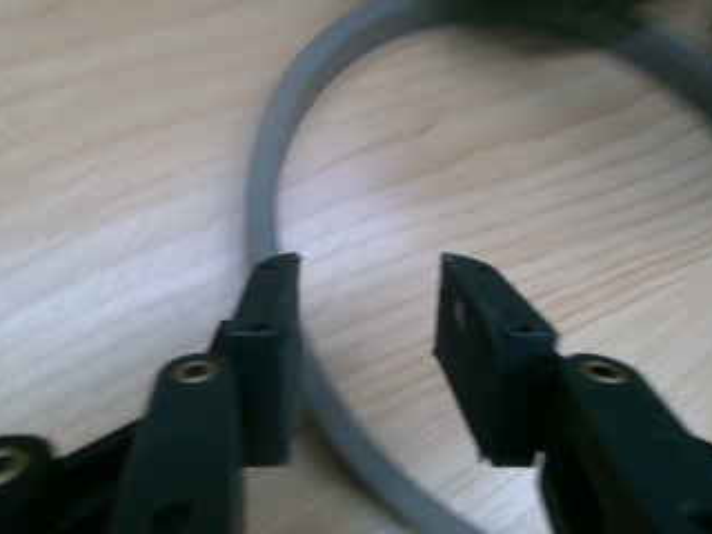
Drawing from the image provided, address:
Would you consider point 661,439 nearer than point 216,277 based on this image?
Yes

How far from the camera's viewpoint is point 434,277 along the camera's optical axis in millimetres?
151

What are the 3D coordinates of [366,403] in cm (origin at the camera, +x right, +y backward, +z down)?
(0.2, -13.2, 3.7)

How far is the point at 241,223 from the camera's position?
0.143m

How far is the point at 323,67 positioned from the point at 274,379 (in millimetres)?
130

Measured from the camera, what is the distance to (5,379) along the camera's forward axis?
4.44 inches

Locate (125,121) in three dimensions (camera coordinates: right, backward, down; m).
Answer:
(-0.073, -0.147, -0.046)

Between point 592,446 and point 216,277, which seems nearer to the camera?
point 592,446

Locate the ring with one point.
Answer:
(268,201)

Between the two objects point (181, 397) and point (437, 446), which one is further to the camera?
point (437, 446)

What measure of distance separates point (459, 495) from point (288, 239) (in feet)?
0.279

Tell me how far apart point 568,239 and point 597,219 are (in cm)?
1.6

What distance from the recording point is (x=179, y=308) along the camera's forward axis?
0.129m

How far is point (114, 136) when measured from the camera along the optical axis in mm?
144

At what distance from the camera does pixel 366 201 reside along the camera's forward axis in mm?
156

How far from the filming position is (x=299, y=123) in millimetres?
161

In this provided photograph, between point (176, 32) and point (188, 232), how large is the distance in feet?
0.256

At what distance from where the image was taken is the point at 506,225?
0.165 meters
